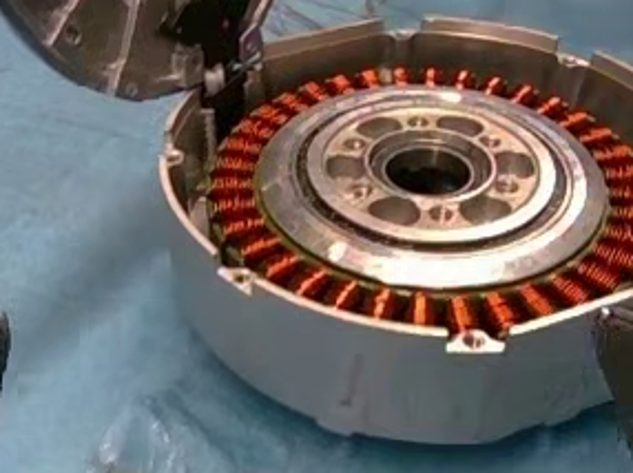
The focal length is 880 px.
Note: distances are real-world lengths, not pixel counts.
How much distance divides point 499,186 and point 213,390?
61mm

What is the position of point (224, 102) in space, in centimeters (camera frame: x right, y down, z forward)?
(-1.8, -2.6, 17.2)

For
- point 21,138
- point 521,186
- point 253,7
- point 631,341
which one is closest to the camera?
point 631,341

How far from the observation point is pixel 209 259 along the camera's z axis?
130 millimetres

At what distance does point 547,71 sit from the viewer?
0.601ft

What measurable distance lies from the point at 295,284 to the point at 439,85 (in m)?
0.067

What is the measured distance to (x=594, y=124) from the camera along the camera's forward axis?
171 mm

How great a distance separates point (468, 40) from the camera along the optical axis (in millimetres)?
186

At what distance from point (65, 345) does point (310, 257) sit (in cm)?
5.1

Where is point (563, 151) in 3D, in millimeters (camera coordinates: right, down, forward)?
(44, -15, 160)

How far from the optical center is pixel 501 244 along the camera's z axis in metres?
0.141

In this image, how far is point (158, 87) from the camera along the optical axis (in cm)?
15.9

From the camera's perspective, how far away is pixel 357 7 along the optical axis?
0.268m

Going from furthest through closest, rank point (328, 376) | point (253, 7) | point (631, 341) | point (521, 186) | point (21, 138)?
point (21, 138), point (253, 7), point (521, 186), point (328, 376), point (631, 341)

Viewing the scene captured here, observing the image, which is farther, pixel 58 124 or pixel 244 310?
pixel 58 124

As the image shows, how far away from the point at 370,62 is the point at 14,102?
96 millimetres

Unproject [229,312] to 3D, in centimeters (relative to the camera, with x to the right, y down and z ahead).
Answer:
(-1.4, 1.2, 13.2)

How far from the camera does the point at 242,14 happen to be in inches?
6.68

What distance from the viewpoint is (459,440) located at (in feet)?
0.430

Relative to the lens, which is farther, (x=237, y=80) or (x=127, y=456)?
(x=237, y=80)

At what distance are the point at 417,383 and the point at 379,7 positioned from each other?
171mm

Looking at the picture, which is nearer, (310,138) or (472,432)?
(472,432)
